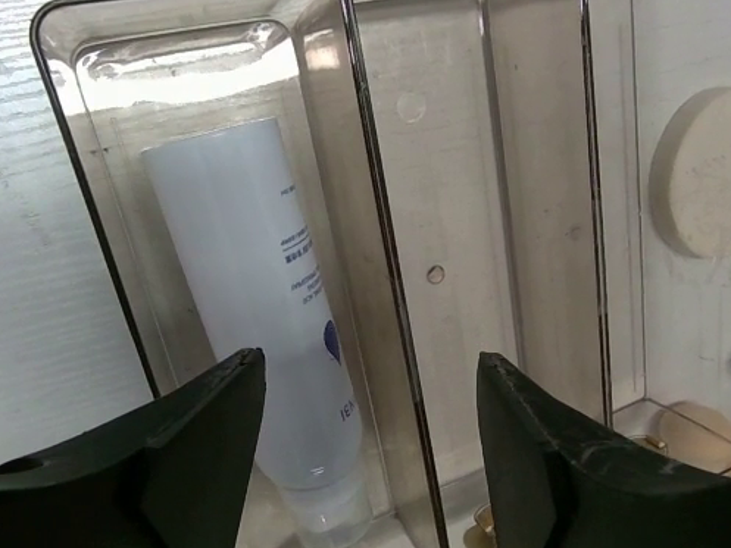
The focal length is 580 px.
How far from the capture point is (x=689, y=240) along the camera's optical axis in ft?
0.944

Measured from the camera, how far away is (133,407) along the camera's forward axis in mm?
223

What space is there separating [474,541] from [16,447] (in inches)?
7.37

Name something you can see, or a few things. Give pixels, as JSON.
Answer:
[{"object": "white tube", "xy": [275, 323]}]

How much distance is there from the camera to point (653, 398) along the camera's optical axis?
32.3 centimetres

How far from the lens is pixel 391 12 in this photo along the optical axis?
22.1cm

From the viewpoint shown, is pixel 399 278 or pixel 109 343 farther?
pixel 109 343

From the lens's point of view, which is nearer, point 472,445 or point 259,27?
point 259,27

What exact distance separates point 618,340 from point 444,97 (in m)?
0.162

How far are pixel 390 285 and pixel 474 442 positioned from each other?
0.453 feet

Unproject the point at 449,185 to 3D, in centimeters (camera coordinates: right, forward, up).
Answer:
(3.6, 24.6, 3.7)

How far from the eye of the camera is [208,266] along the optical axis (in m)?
0.162

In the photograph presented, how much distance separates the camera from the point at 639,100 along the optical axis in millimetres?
271

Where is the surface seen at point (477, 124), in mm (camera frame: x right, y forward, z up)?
(47, 244, 63)

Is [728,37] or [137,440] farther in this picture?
[728,37]

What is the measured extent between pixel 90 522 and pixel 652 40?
294 mm

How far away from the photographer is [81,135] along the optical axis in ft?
0.645

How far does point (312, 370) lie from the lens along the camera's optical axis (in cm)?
18.8
